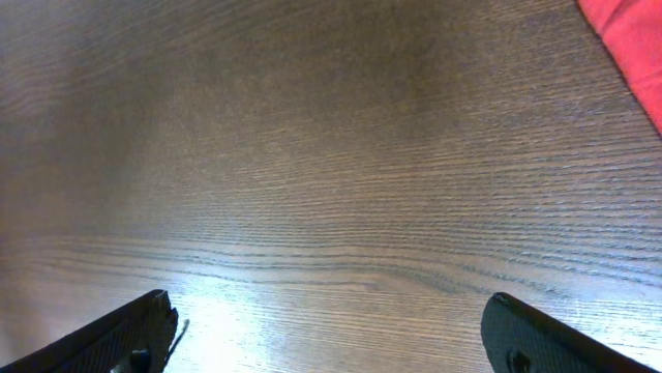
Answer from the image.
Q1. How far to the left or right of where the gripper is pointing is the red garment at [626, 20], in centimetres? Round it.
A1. 12cm right.

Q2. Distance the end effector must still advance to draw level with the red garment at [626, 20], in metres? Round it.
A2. 0.08m.

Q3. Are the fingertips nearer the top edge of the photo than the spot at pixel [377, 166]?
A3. No.

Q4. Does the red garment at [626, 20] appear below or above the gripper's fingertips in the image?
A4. Above.

